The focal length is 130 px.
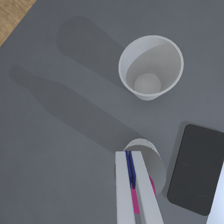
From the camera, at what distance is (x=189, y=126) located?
24.5 cm

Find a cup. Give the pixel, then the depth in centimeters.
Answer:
(151,66), 25.0 centimeters

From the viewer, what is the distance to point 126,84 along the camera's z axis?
184mm

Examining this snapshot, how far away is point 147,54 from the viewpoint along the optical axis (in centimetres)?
21.7

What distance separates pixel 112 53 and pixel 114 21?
0.08m

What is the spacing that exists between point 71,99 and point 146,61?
0.607ft

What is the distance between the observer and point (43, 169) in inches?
12.43

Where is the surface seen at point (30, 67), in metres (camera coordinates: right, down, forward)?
(-0.207, -0.113, 0.351)

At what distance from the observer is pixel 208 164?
23.2 centimetres

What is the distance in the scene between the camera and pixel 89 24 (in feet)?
1.06

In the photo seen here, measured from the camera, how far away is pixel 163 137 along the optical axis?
10.30 inches

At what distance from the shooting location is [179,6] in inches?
10.92

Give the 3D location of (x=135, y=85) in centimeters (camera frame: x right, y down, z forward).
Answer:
(5.0, -5.5, 28.0)

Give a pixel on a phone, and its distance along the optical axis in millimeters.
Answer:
(197, 169), 236 millimeters
